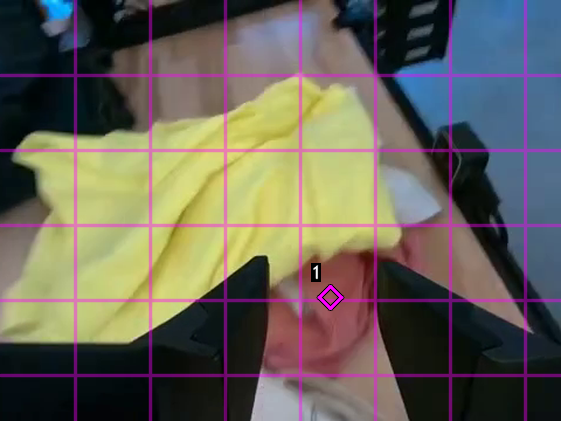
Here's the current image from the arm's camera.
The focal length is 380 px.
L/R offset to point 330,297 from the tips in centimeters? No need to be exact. Right: 2 cm
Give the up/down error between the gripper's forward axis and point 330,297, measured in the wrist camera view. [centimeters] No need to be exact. Down: 10 cm
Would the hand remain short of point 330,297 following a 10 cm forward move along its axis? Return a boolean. True
